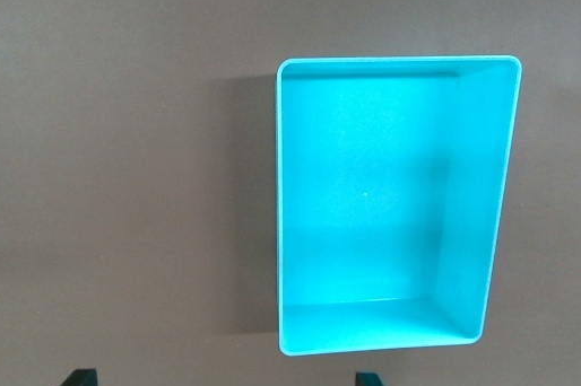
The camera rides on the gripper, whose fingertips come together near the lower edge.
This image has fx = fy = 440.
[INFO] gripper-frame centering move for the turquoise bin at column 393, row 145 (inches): 7 right and 4 up
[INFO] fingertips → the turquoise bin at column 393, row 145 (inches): 18
